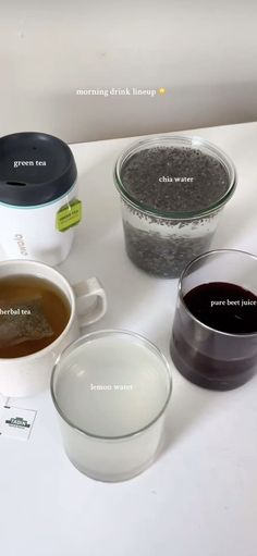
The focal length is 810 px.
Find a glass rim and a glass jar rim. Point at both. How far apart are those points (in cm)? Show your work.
Glass rim: at (108, 334), depth ≈ 64.2 cm
Glass jar rim: at (178, 143), depth ≈ 75.4 cm
Gap across the image ≈ 18.1 cm
Depth gap = 75.4 − 64.2 = 11.2 cm
Total distance = √(gap across the image² + depth gap²) = √(18.1² + 11.2²) = 21.3 cm
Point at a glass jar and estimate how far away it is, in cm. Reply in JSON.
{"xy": [174, 226], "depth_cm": 68.5}
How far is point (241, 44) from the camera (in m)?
0.862
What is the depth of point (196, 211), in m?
0.673
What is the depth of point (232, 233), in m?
0.778
